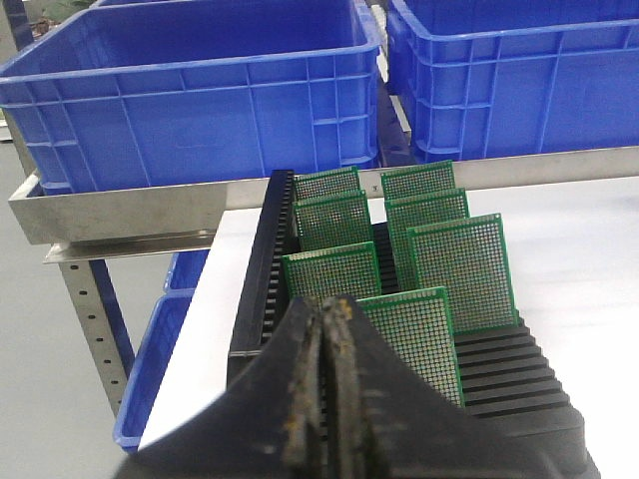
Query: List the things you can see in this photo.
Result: Green boards in a black rack, blue plastic bins, a white tabletop, a metal frame and part of a dark gripper.
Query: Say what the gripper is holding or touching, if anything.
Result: Nothing that can be clearly seen
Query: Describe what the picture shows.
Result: A dark gripper is in front of a black slotted rack holding upright green boards on a white table, with blue plastic bins behind it.
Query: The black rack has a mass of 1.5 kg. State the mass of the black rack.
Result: 1.5 kg
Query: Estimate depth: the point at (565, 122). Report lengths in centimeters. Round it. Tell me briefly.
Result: About 57 centimetres from the camera.
